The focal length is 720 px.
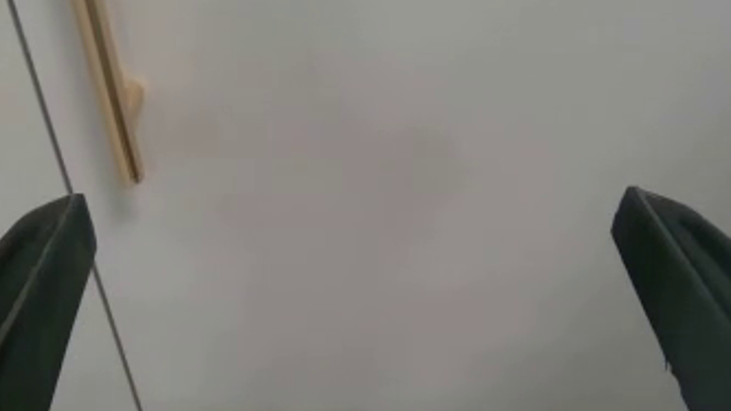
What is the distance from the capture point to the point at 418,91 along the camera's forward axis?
0.30 meters

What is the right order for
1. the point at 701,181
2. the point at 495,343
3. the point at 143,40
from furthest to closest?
1. the point at 495,343
2. the point at 701,181
3. the point at 143,40

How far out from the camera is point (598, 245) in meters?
0.37

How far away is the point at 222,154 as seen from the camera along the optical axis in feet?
1.04

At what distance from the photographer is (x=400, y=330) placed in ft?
1.33

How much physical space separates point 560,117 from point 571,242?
0.08 meters

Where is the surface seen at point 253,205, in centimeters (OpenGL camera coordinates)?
(-5.3, 0.0, -33.7)

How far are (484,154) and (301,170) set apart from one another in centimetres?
8.1

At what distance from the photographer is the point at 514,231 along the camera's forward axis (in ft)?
1.18

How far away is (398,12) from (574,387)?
0.913 feet

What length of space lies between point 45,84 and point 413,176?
16.2cm

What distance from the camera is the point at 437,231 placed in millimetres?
356

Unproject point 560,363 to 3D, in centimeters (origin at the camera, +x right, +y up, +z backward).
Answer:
(11.4, -9.4, -43.5)

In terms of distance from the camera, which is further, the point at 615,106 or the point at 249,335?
the point at 249,335

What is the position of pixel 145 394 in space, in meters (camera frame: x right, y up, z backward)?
(-0.137, -0.117, -0.435)

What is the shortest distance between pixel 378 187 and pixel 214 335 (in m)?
0.14

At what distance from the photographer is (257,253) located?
359mm

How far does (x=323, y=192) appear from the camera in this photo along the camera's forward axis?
33.5 centimetres

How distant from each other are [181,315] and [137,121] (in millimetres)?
127

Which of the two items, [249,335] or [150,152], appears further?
[249,335]

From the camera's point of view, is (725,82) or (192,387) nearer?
(725,82)

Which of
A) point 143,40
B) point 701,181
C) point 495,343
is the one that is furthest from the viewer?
point 495,343

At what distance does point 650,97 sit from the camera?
31.4 cm
